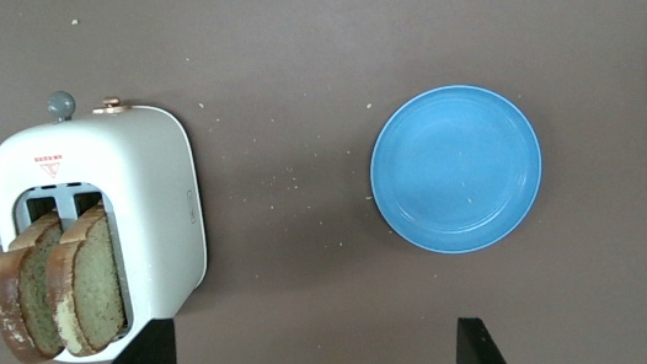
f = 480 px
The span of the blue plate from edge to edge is 19.8 cm.
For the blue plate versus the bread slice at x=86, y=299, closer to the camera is the bread slice.
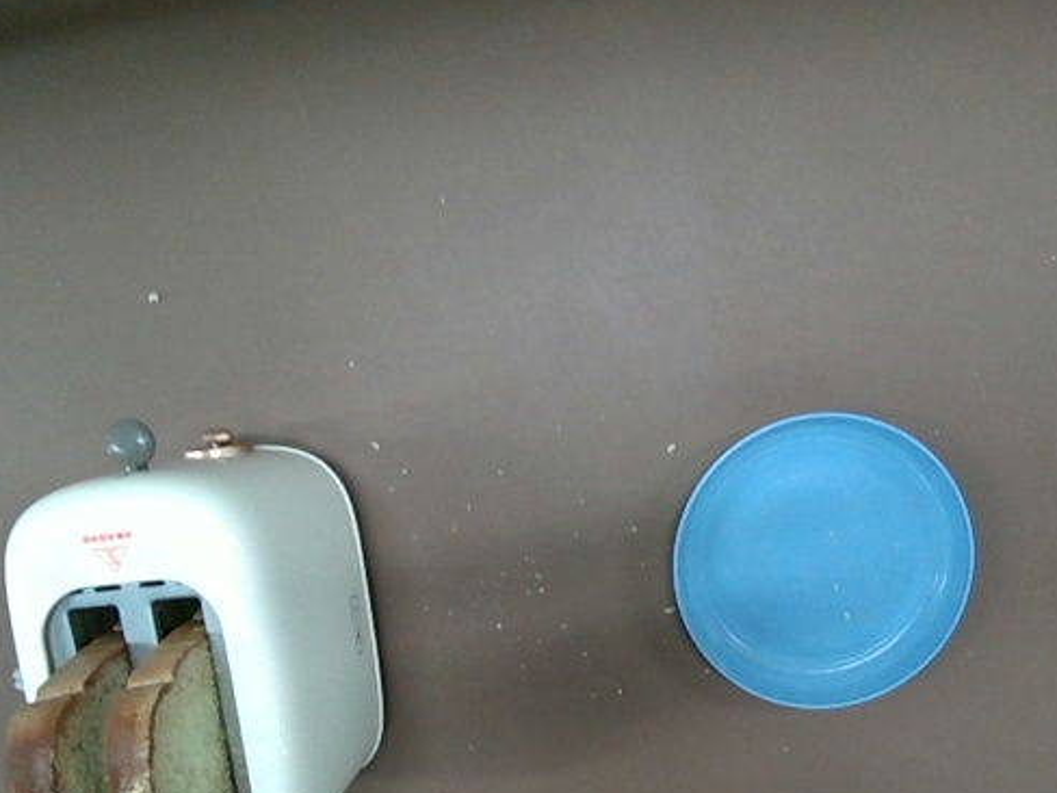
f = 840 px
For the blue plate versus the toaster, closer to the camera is the toaster.
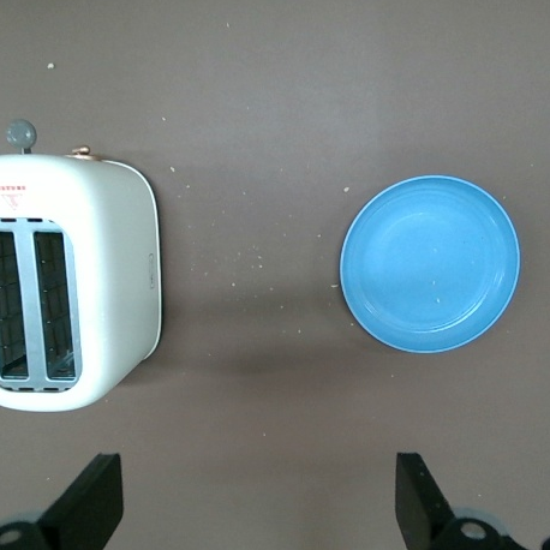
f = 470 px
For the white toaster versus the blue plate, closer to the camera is the white toaster.
